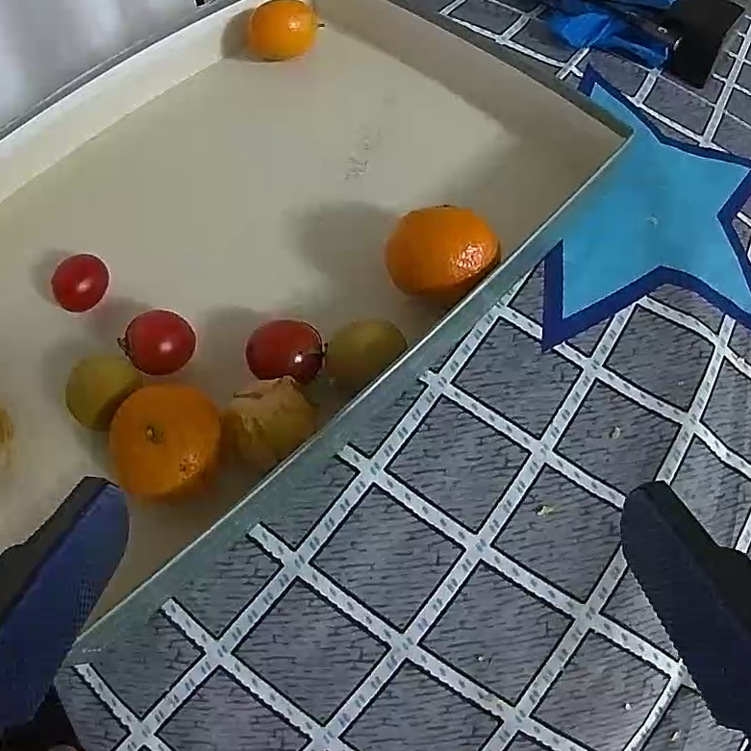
Determine the physical width of the red cherry tomato near column 159, row 337. -> 2.3 centimetres
Work out how far the tray near column 238, row 190 is from the camera's viewpoint. -> 24.4 centimetres
Determine whether the red cherry tomato near column 159, row 337 or the big blue star near column 655, row 221 is closer to the camera. -> the red cherry tomato
